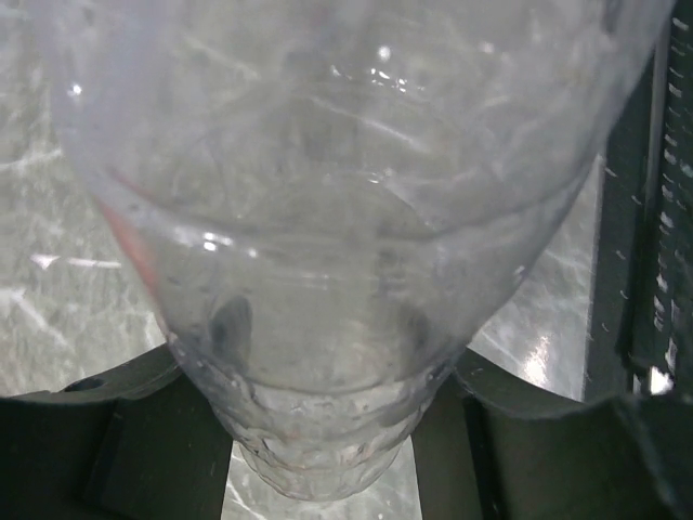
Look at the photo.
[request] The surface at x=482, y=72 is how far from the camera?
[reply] 28.6 centimeters
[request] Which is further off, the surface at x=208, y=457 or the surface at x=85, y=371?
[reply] the surface at x=85, y=371
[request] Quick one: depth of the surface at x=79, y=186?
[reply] 34.9 centimeters
